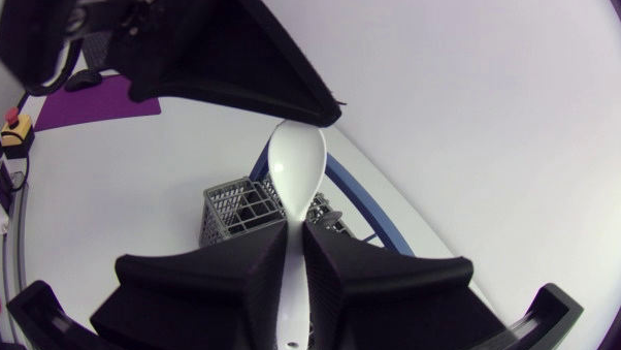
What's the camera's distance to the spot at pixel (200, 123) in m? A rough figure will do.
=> I'd estimate 0.51 m.
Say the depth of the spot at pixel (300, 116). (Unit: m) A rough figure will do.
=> 0.10 m or so.
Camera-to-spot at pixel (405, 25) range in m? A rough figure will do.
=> Its depth is about 0.57 m.
